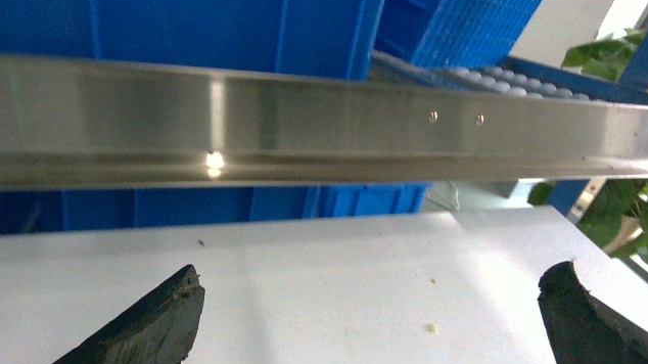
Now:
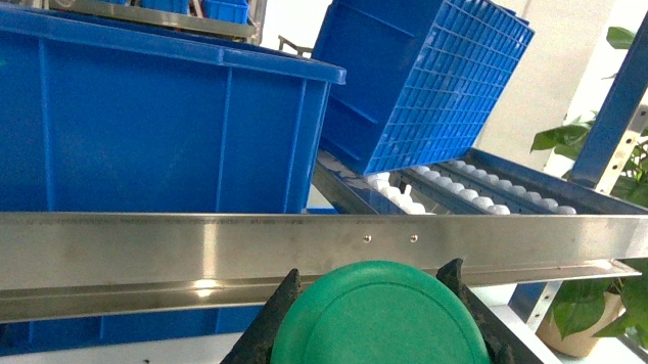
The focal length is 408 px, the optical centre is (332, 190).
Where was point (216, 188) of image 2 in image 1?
[278, 50]
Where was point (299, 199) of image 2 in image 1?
[363, 74]
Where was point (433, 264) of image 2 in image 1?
[495, 150]
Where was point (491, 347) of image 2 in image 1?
on the gripper
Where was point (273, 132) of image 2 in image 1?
out of view
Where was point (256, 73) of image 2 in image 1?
out of view
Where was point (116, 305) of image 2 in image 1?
[175, 175]
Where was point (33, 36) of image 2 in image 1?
out of view
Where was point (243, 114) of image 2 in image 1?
out of view
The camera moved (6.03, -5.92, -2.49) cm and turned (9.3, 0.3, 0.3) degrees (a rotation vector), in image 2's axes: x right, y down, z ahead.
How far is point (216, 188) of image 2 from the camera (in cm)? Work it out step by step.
Match in image 1: (278, 50)
Lens distortion: small
With the camera's turn undone = (278, 50) rotated by (-9.3, -0.3, -0.3) degrees = (278, 121)
Disparity in y = 121 − 188 = -67 px
Pixels from centre = 121 − 190 = -69 px
Depth = (focal length × move down − pixels from centre × move ahead) ÷ disparity = (408 × (-5.92) − (-69) × (-2.49)) ÷ (-67) = (-2415.36 − 171.81) ÷ (-67) = -2587.17 ÷ (-67) = 38.6 cm
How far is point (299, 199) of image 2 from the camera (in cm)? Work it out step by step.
Match in image 1: (363, 74)
Lens distortion: small
With the camera's turn undone = (363, 74) rotated by (-9.3, -0.3, -0.3) degrees = (359, 143)
Disparity in x = 359 − 299 = 60 px
Pixels from centre = 359 − 332 = 27 px
Depth = (focal length × move right − pixels from centre × move ahead) ÷ disparity = (408 × 6.03 − 27 × (-2.49)) ÷ 60 = (2460.24 − (-67.23)) ÷ 60 = 2527.47 ÷ 60 = 42.1 cm
